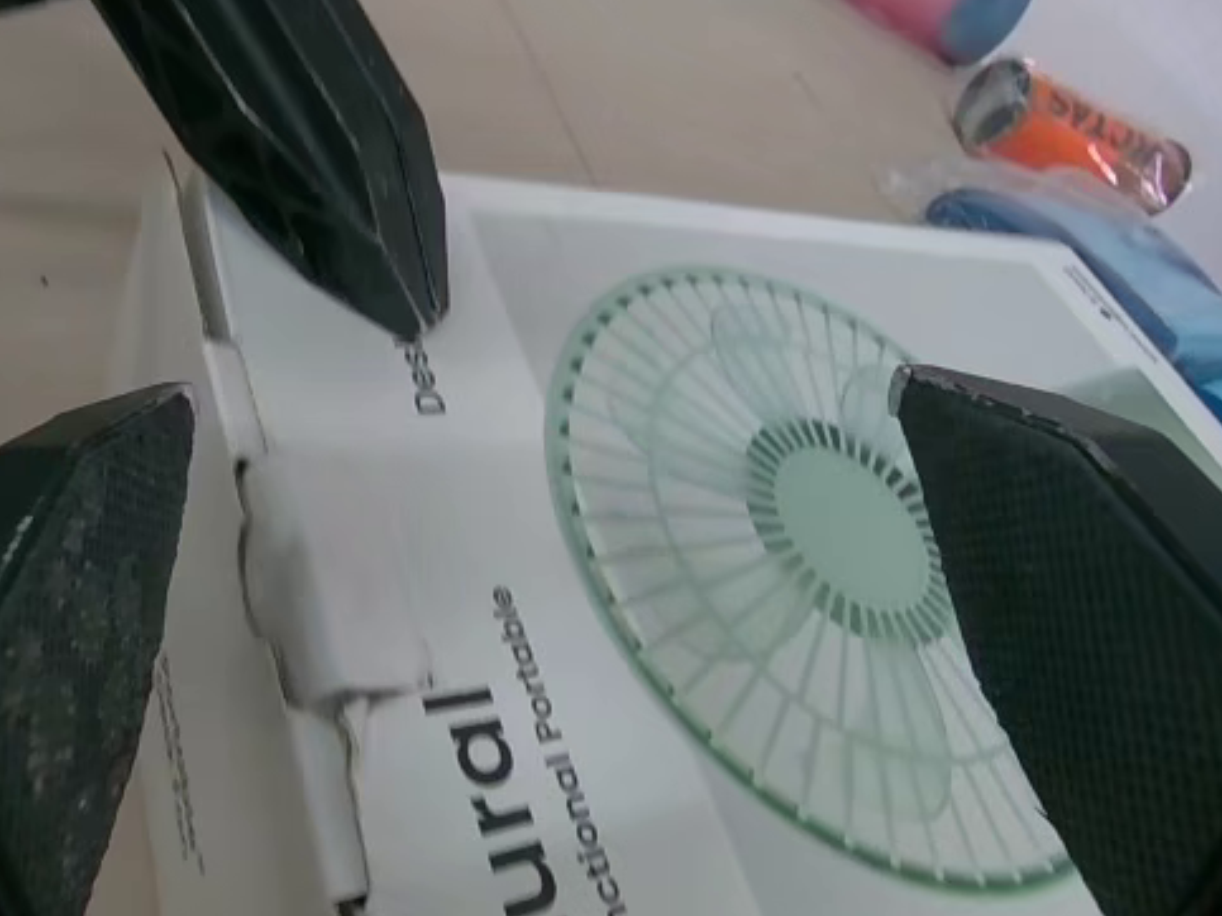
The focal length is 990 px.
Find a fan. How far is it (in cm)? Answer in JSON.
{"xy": [732, 476], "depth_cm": 15.0}
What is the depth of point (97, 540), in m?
0.075
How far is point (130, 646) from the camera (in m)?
0.081
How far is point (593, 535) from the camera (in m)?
0.132
